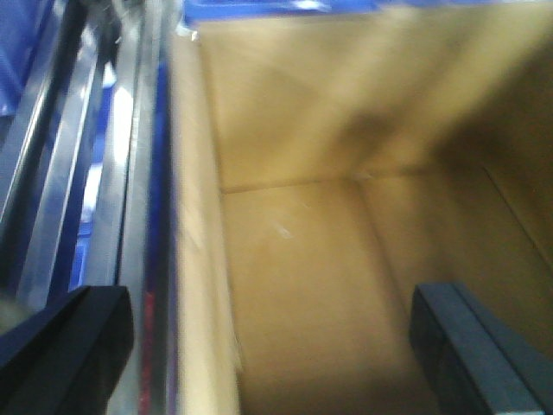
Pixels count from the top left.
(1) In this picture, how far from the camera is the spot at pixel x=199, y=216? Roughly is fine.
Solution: 20cm
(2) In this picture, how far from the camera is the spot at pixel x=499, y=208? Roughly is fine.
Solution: 43cm
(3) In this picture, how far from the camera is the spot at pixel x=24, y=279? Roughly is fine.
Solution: 39cm
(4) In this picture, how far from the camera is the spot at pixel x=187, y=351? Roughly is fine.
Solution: 16cm
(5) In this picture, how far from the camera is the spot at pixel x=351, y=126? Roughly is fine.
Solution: 38cm
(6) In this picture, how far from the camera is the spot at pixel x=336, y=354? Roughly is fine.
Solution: 34cm
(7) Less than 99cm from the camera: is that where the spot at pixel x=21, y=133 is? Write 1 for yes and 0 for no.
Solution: 1
